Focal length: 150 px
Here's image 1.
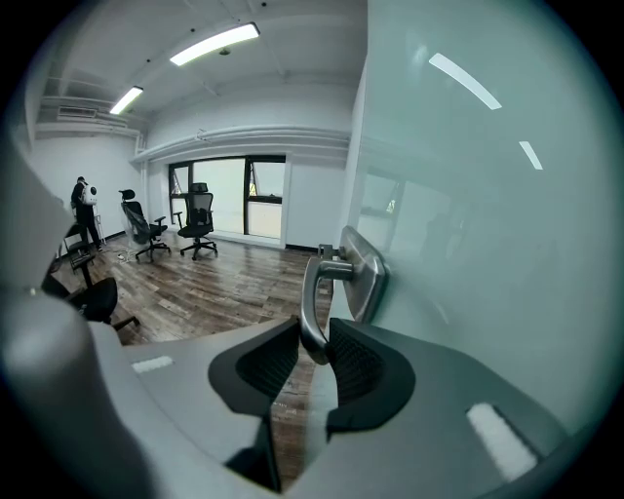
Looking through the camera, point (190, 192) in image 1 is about 7 ft away.
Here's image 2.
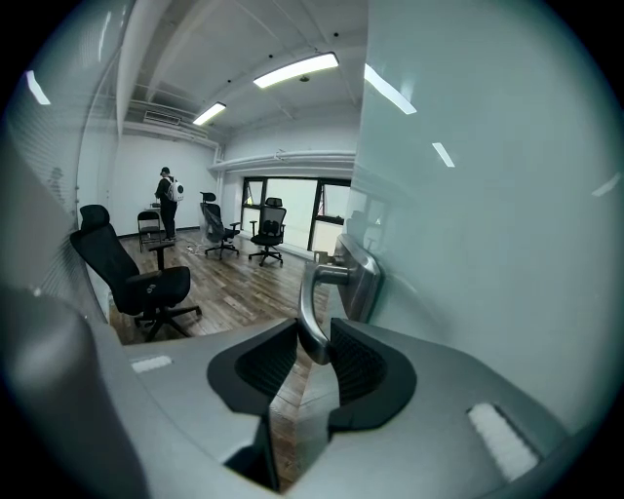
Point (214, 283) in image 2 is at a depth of 6 ft.
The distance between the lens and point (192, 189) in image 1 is 7 ft.
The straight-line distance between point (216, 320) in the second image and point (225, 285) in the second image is 2 ft.
